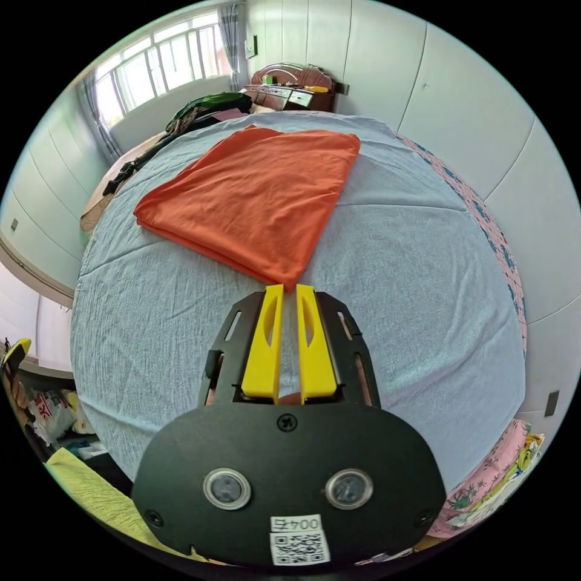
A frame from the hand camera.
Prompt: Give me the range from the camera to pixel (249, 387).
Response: 2.4 inches.

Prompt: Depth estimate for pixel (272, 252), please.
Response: 6.6 inches.

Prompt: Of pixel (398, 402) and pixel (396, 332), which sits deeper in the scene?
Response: Pixel (396, 332).

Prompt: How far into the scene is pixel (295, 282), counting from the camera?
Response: 6.2 inches.

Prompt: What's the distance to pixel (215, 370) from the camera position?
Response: 2.6 inches.

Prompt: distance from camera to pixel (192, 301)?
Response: 6.2 inches.

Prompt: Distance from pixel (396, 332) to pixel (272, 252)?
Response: 6.0 inches.

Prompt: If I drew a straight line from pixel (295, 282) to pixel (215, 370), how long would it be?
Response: 4.3 inches.

